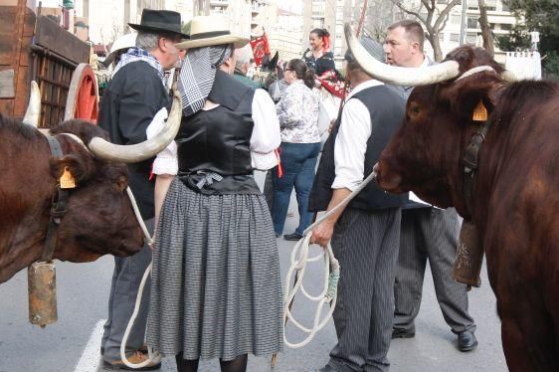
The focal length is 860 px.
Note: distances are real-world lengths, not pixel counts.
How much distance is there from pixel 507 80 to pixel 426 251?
2.55 meters

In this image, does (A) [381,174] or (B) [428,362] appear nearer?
(A) [381,174]

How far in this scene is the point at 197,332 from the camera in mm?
4395

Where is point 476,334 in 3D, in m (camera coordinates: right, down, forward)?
(1.49, 1.12, 6.43)

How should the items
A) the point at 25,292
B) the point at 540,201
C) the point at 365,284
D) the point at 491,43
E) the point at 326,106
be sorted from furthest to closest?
the point at 491,43 → the point at 326,106 → the point at 25,292 → the point at 365,284 → the point at 540,201

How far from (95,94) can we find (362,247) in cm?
505

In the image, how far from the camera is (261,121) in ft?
14.5

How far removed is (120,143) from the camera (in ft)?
17.4

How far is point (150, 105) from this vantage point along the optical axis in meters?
5.19

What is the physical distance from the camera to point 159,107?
17.2 ft

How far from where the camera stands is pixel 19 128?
3.88 metres

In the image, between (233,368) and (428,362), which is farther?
(428,362)

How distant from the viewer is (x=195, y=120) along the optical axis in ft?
14.1

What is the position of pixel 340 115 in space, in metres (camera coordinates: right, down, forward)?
(0.36, -0.41, 5.04)

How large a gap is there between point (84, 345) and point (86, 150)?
216 centimetres

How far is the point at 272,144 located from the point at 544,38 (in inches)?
1562

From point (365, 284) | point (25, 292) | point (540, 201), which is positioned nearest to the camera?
point (540, 201)

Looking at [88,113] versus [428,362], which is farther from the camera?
[88,113]

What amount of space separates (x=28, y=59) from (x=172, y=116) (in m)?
4.25

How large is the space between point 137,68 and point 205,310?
1.68 m

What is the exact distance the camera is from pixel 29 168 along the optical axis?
12.6ft

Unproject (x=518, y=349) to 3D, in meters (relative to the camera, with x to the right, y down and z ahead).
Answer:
(0.89, 0.61, 3.16)

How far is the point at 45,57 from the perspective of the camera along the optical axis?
831 centimetres
